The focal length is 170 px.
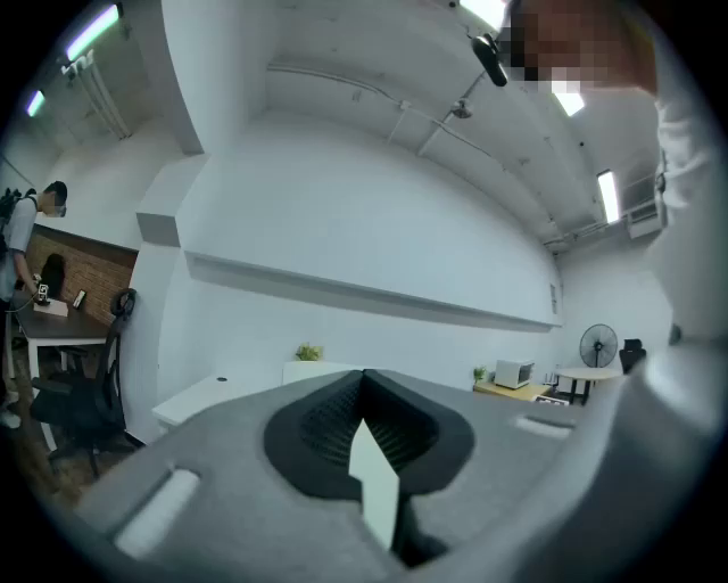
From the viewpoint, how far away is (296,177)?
111.9 cm

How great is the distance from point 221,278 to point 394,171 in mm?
1717

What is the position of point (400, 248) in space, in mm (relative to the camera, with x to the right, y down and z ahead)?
(285, -314, 1277)

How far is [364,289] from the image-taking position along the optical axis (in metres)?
1.238

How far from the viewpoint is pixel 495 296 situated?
1582 mm

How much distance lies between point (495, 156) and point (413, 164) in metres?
1.043

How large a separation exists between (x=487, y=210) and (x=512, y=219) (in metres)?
0.783

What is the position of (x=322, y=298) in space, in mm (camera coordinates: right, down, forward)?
(-288, 64, 1182)

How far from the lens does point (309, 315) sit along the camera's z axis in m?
1.138

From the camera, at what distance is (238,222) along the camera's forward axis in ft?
3.084

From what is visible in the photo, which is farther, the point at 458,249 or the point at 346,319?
the point at 458,249

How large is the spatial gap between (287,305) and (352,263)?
1.715 feet

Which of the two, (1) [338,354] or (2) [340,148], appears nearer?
(1) [338,354]

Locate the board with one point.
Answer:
(375, 484)

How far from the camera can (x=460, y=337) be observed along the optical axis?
150.4 centimetres

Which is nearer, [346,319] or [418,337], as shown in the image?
[346,319]

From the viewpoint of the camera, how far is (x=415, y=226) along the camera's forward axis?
1377 mm

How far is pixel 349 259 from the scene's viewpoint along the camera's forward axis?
1.129m
